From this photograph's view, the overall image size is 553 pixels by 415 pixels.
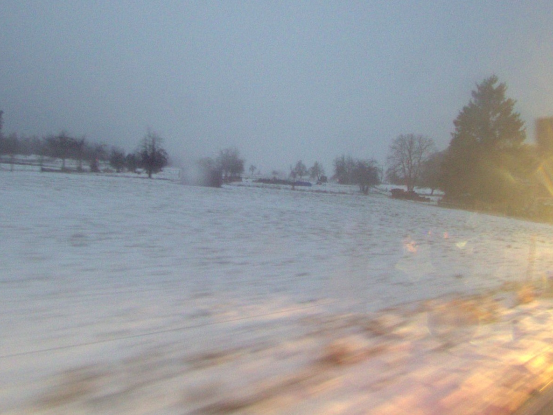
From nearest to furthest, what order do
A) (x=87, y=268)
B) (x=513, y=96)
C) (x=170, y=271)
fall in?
(x=87, y=268)
(x=170, y=271)
(x=513, y=96)

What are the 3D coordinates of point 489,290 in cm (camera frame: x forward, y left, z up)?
(983, -414, -158)

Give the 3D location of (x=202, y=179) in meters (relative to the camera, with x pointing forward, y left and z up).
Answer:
(69.19, 11.30, 4.14)

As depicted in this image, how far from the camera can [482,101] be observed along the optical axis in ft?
231

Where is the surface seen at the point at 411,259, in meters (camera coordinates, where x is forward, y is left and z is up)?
(14.04, -3.80, -1.44)

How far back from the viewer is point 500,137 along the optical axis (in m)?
66.8

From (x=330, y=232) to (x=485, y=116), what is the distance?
57.1m

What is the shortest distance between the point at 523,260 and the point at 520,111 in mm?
57423

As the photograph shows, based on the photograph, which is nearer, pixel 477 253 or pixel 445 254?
pixel 445 254

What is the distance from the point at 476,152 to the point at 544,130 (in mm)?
60303

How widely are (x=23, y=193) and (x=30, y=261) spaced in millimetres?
17480

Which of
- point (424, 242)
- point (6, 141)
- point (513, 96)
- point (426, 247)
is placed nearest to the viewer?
point (426, 247)

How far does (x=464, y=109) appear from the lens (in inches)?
2759

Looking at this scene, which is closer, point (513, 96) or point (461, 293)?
point (461, 293)

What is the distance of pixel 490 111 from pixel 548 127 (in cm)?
6370

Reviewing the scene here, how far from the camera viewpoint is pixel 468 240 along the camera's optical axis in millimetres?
22325

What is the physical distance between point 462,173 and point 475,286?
61579mm

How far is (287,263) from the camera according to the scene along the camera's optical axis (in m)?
10.9

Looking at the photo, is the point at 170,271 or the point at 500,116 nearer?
the point at 170,271

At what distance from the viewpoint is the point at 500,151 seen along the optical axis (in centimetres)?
6759

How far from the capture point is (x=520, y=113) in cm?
6711

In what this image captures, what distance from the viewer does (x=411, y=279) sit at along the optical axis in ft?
35.9

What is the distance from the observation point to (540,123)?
1051cm
